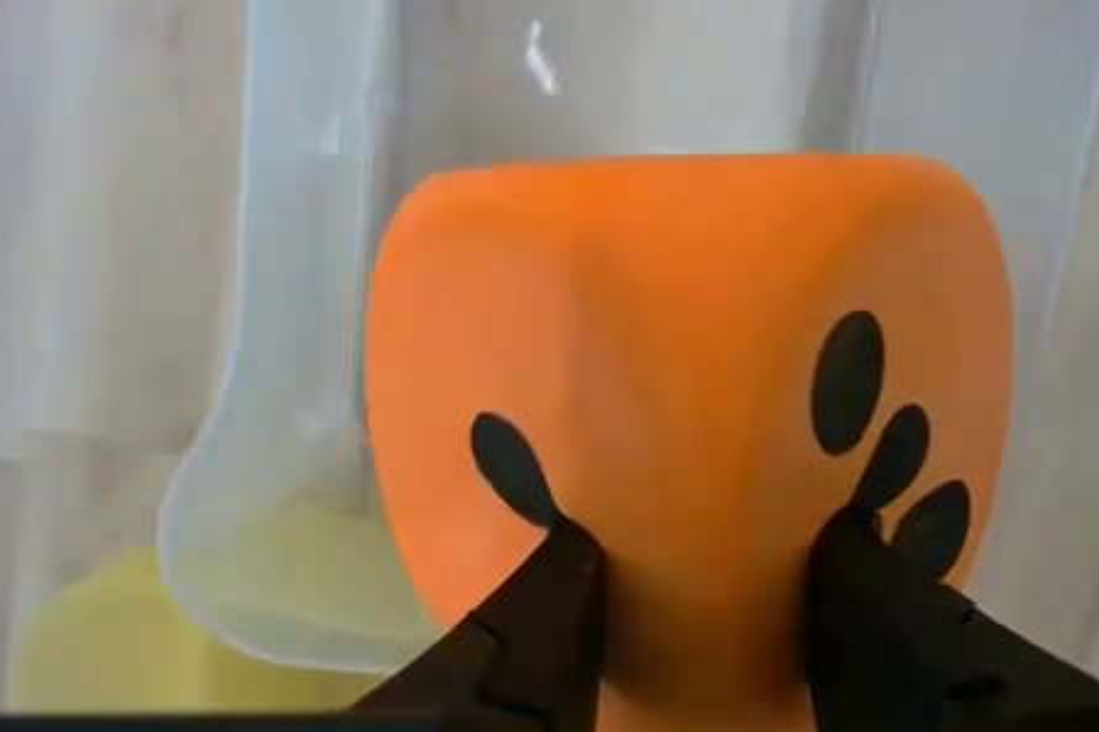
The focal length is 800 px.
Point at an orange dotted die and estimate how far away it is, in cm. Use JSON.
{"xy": [689, 346], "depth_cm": 8.1}
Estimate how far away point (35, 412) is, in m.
0.196
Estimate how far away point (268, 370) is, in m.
0.199
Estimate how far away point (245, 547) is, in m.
0.189
